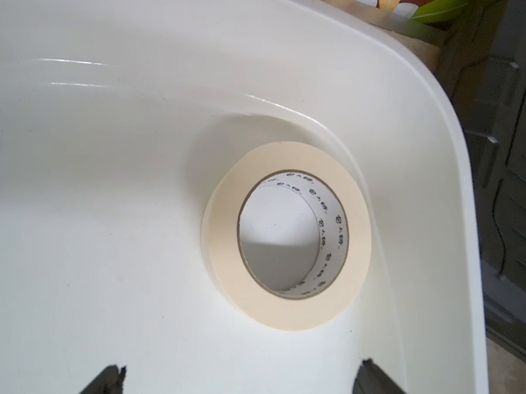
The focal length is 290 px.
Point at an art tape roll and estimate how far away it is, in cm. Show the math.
Position in the image: (293, 167)
Edge pixels: (224, 176), (354, 297)
Span in pixels = √((354 − 224)² + (297 − 176)²) = 178 px
Real span ≈ 11.6 cm
Distance = focal length × real span / span in pixels = 290 × 11.6 / 178 = 18.9 cm
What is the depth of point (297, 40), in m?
0.17
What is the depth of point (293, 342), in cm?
22.2
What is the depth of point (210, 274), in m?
0.21
